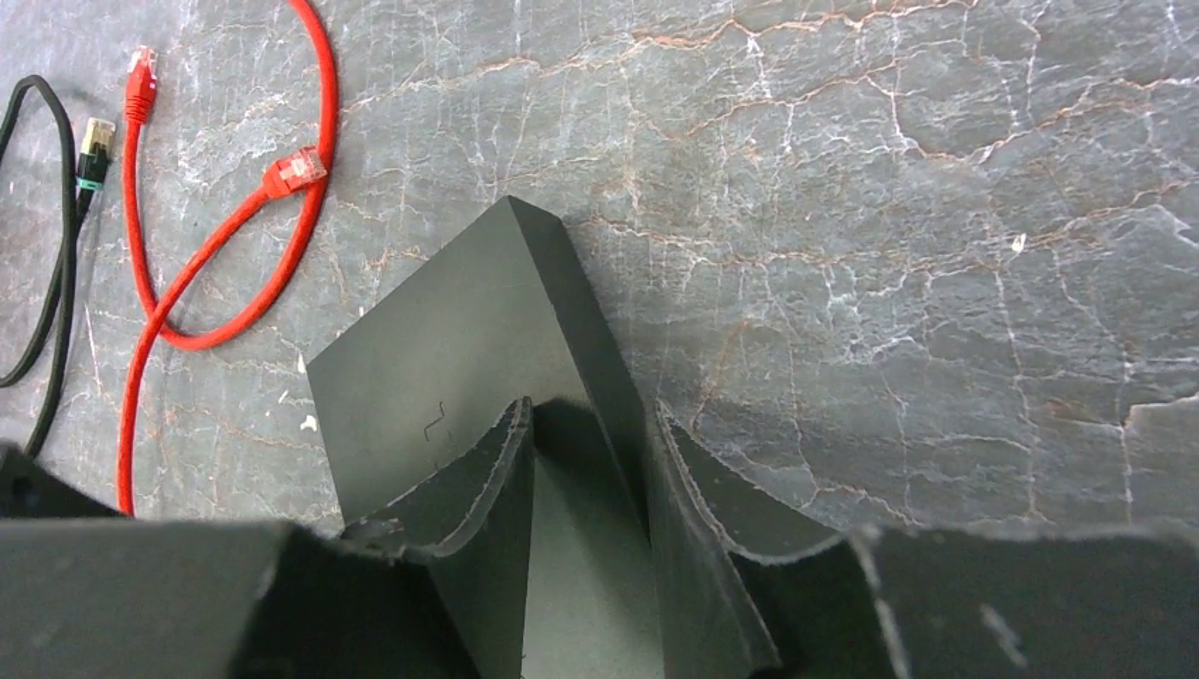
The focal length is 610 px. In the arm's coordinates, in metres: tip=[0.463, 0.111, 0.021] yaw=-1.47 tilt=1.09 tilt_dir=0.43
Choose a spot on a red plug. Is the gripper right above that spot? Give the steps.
Red plug: at (143, 81)
Spot straight below the gripper: (591, 411)
Offset right in the image ~ -0.313 m
Offset up in the image ~ 0.186 m
Image right, in the arm's axes = (cos(yaw), sin(yaw)) = (cos(-1.47), sin(-1.47)) = (0.101, -0.995)
Image up, in the arm's axes = (-sin(yaw), cos(yaw)) = (0.995, 0.101)
Move = offset right * image right + offset up * image up = -0.313 * (0.101, -0.995) + 0.186 * (0.995, 0.101) = (0.153, 0.330) m
Goal = tip + move = (0.463, 0.111) + (0.153, 0.330) = (0.616, 0.441) m
Length of the move = sqrt(0.153**2 + 0.330**2) = 0.364 m
Lined up (within 0.02 m)? 0.364 >= 0.02, so no
